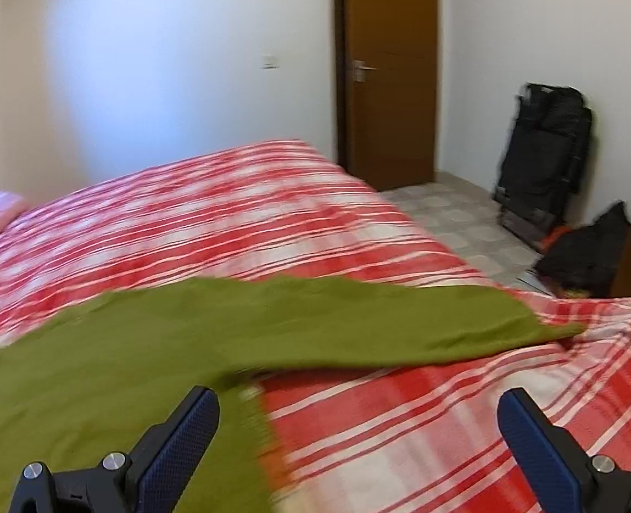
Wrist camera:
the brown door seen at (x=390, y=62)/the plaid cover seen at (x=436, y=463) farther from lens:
the brown door
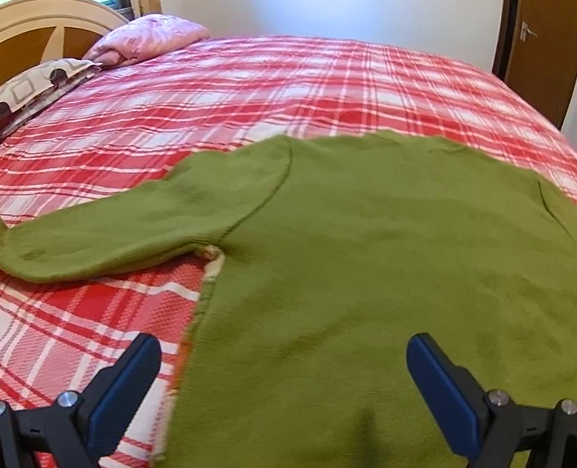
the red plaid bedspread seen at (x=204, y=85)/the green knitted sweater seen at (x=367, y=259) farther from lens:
the red plaid bedspread
